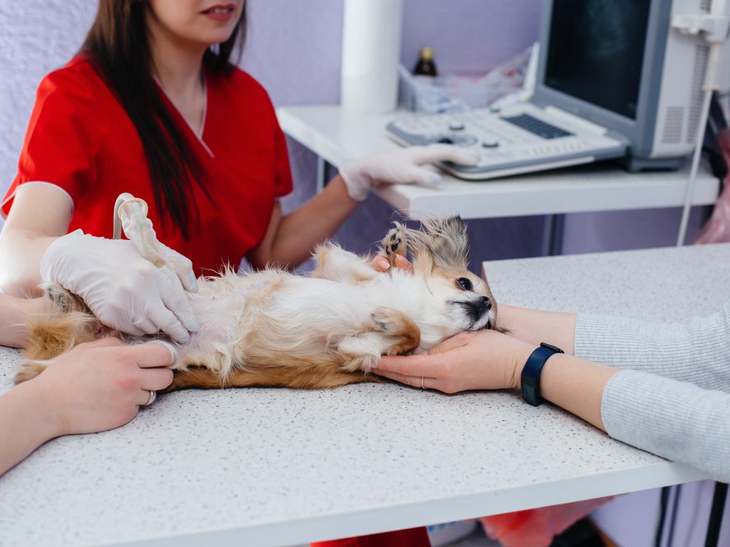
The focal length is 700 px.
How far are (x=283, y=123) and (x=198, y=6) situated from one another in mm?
828

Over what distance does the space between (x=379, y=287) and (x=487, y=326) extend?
0.56ft

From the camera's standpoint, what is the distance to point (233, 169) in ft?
5.40

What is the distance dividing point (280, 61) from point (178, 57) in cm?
80

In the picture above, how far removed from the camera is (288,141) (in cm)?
240

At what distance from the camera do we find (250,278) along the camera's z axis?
1079mm

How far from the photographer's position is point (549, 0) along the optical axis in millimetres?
2095

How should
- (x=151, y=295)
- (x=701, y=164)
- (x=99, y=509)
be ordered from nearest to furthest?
(x=99, y=509) → (x=151, y=295) → (x=701, y=164)

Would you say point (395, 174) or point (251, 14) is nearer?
point (395, 174)

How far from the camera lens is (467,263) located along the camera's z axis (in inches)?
44.2

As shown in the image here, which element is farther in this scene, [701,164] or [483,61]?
[483,61]

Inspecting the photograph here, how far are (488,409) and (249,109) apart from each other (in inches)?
43.9

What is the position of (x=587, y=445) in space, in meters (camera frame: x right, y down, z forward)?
(0.27, 0.21, 0.84)

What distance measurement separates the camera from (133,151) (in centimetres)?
143

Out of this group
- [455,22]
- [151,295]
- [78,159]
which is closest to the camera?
[151,295]

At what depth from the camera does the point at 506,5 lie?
2.53 metres

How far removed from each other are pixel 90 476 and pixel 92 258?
0.94 feet

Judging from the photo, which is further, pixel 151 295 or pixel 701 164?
pixel 701 164

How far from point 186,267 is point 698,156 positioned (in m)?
1.36

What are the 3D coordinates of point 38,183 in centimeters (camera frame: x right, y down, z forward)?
(-60, -17, 127)

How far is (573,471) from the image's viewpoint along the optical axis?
2.59ft

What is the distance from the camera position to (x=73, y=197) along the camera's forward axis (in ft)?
4.39

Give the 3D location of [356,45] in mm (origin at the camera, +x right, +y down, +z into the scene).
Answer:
(-26, -722, 2201)
